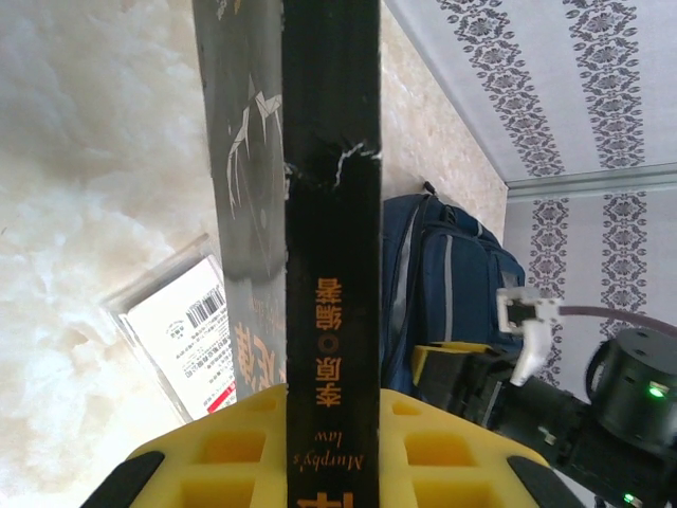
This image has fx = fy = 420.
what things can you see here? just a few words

black book, blue backpack, labelled clear package, black robot arm, yellow gripper

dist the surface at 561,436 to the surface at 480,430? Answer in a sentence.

A string stretched from the surface at 561,436 to the surface at 480,430 would measure 0.287 metres.

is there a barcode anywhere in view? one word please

yes

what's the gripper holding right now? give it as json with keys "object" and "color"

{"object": "book", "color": "black"}

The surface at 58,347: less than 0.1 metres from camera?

no

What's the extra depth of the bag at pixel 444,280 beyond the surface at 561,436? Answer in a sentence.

From the viewpoint, the bag at pixel 444,280 is farther than the surface at 561,436 by approximately 0.144 metres.

